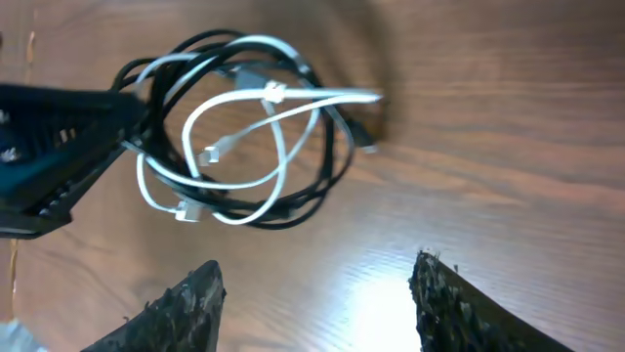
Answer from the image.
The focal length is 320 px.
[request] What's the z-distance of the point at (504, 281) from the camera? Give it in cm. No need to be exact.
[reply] 23 cm.
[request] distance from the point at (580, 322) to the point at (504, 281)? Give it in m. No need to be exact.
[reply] 0.05 m.
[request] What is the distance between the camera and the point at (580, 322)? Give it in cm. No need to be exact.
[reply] 21 cm.
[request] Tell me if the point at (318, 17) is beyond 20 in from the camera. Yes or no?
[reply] No.
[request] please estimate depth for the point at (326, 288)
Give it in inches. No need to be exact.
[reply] 12 in.
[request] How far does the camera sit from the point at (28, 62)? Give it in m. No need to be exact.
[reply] 0.71 m.
